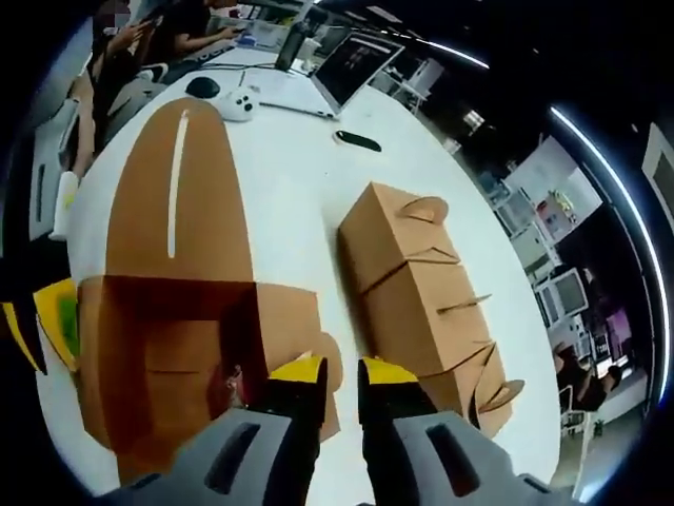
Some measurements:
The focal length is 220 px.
camera to the white bench near (295, 179) distance pls
(Unit: m) Answer: 0.296 m
Of the open paper box near (174, 337) and pixel (329, 135), which one is farther from the camera? Answer: pixel (329, 135)
In terms of depth, which comes first from the camera: pixel (436, 372) or pixel (250, 331)? Answer: pixel (250, 331)
What's the 3D distance the white bench near (295, 179) to the open paper box near (174, 337) in m? Answer: 0.249 m
What's the range from the camera to pixel (492, 170) in m? Answer: 3.454 m
